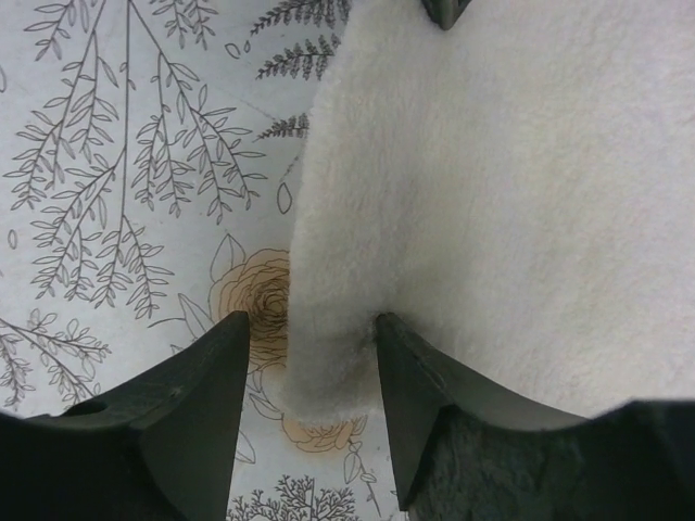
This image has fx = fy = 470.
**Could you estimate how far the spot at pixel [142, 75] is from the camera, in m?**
Approx. 0.135 metres

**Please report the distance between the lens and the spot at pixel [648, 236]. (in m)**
Approx. 0.151 metres

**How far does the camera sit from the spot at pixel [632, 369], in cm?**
Approx. 15.8 centimetres

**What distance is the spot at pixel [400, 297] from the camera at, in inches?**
Approx. 5.8 inches

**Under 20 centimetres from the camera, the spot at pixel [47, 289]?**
Yep

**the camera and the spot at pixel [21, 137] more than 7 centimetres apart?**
Yep

